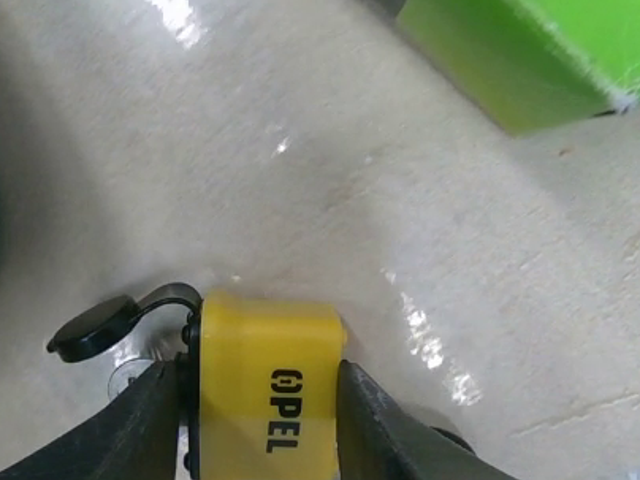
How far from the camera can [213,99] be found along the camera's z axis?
0.541 feet

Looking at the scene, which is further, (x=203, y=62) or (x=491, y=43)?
(x=203, y=62)

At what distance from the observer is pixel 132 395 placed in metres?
0.113

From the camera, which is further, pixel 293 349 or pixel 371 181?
pixel 371 181

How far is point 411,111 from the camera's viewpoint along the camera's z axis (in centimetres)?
16.7

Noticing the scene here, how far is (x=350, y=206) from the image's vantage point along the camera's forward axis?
6.63 inches

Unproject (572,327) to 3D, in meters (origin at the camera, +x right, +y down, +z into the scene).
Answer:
(0.068, 0.024, 0.173)

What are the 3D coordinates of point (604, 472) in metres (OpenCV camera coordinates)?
(0.080, 0.066, 0.177)

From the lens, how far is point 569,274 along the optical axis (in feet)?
0.565

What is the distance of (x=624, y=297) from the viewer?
17.3cm

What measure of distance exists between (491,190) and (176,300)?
3.42 inches

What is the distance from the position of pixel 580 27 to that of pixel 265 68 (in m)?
0.078

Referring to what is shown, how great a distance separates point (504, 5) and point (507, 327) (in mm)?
88

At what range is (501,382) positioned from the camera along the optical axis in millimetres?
174

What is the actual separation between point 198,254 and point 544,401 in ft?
0.340

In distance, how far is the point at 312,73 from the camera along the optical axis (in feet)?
0.542

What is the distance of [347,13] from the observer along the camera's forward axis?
0.164 meters

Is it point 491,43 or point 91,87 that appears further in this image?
point 91,87

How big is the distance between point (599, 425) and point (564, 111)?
0.093 metres

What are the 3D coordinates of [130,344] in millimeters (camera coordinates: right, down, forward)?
(-53, 29, 169)

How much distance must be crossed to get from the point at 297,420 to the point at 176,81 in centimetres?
9.2
